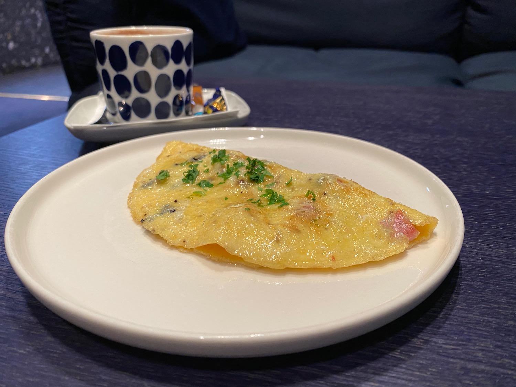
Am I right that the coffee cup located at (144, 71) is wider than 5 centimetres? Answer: yes
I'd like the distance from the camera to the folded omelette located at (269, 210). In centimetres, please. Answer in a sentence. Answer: Looking through the camera, the folded omelette located at (269, 210) is about 30.9 centimetres away.
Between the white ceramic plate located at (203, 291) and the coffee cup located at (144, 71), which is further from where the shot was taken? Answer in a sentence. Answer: Of the coffee cup located at (144, 71) and the white ceramic plate located at (203, 291), the one farther from the camera is the coffee cup.
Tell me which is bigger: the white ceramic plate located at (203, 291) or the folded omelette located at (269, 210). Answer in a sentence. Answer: By real-world size, the winner out of the white ceramic plate located at (203, 291) and the folded omelette located at (269, 210) is the white ceramic plate.
